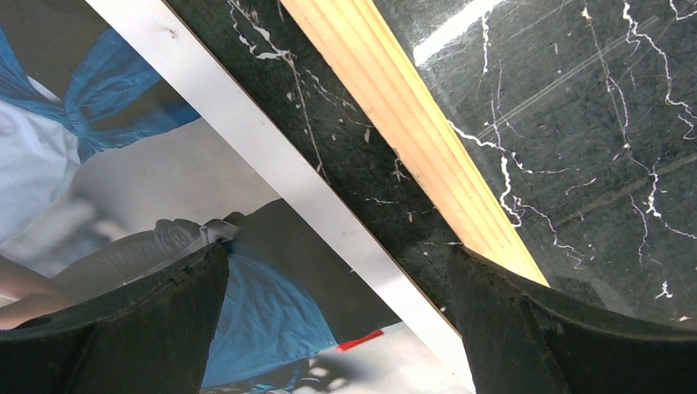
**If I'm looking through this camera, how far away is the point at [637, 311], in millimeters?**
Close to 212mm.

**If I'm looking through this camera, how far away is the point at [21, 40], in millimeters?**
Close to 104mm.

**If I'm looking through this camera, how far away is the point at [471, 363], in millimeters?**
Close to 122mm.

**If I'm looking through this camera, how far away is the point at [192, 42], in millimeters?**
Close to 110mm.

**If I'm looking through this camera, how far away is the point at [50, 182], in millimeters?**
Close to 125mm.

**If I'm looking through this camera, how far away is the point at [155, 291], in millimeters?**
Close to 93mm.

